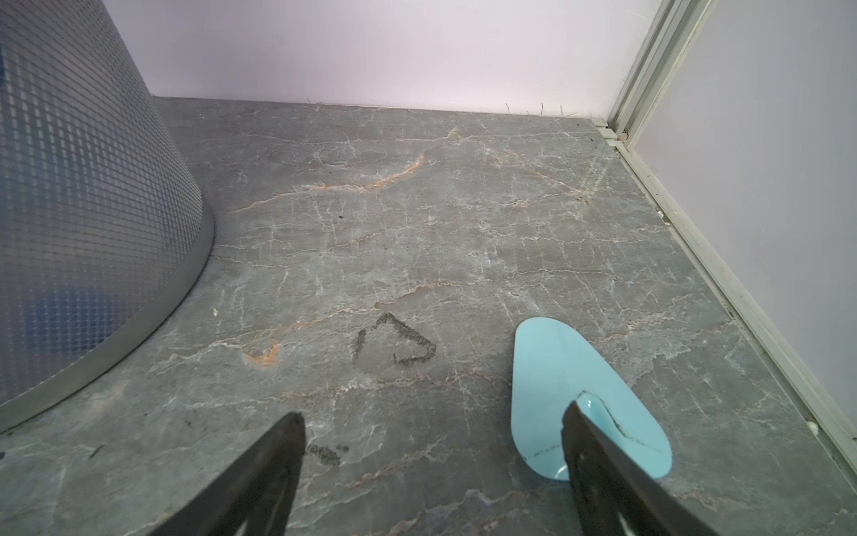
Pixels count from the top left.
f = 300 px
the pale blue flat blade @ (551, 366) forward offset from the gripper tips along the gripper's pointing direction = 2.3 in
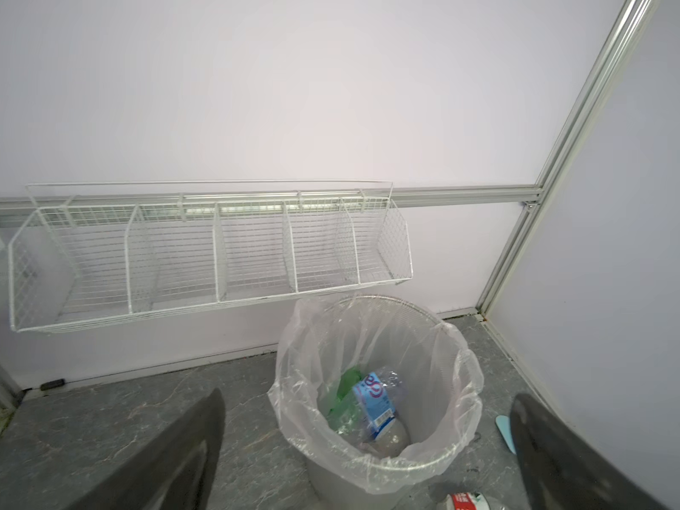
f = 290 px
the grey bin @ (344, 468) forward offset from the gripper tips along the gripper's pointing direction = 4.7 in
